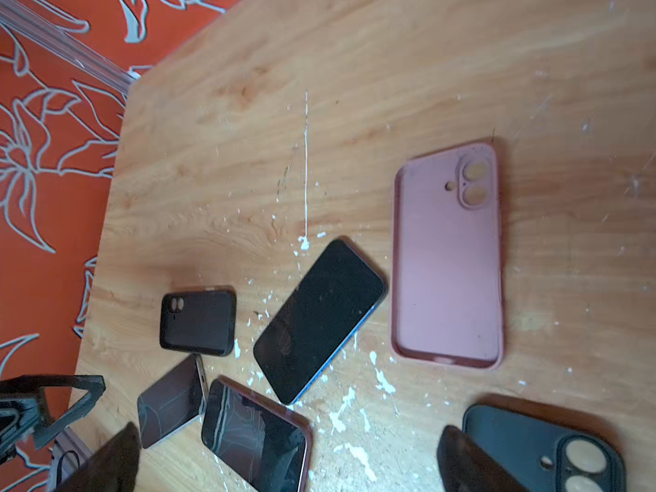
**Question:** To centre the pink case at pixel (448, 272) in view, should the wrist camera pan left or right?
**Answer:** right

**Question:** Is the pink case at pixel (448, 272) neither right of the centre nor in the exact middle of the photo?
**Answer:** no

